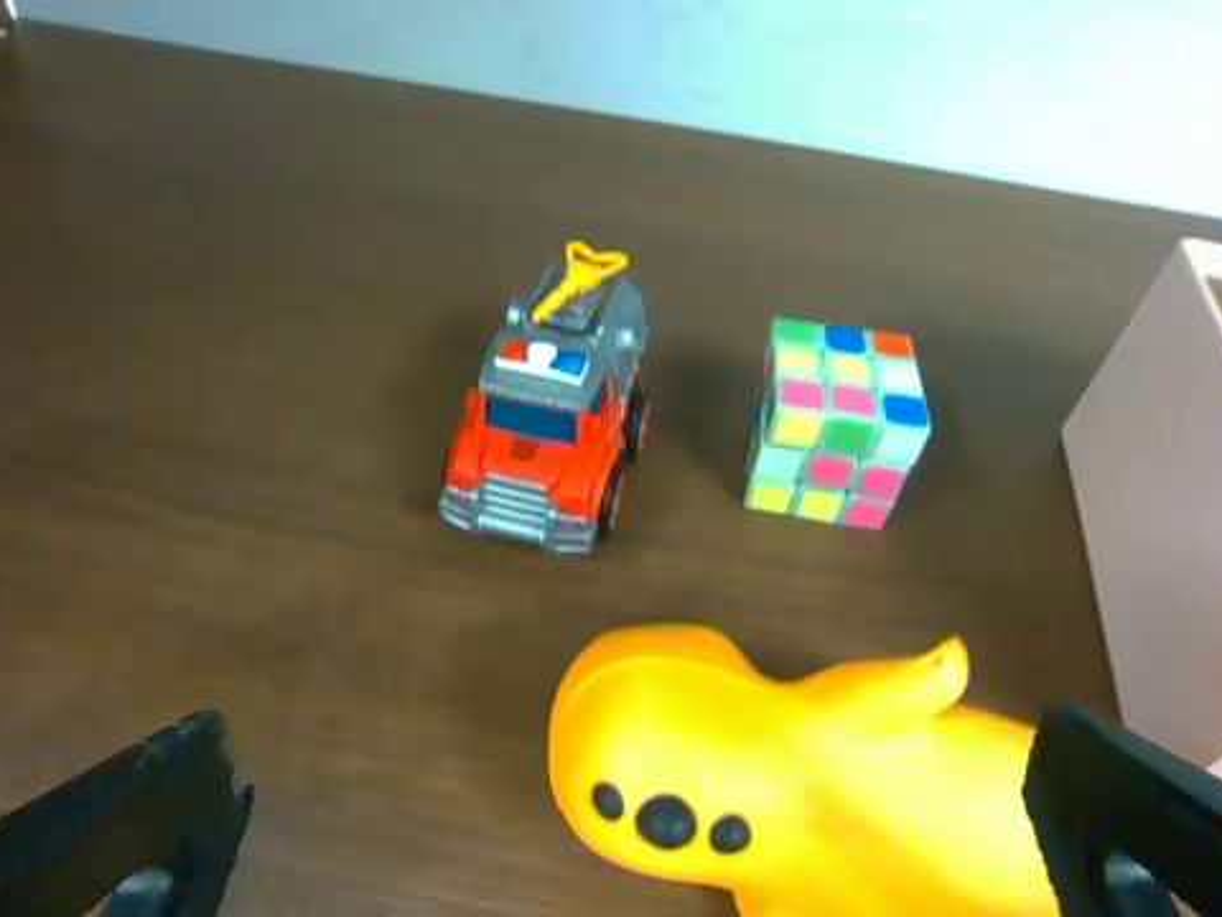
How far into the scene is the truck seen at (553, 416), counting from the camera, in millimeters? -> About 272mm from the camera.
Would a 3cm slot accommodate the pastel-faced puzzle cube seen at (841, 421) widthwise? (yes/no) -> No
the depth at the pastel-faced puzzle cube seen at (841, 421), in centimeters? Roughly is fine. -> Looks like 29cm.
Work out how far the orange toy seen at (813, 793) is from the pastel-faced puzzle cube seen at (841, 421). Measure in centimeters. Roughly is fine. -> Looks like 14cm.
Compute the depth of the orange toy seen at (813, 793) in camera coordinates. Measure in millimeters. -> It's about 191mm away.
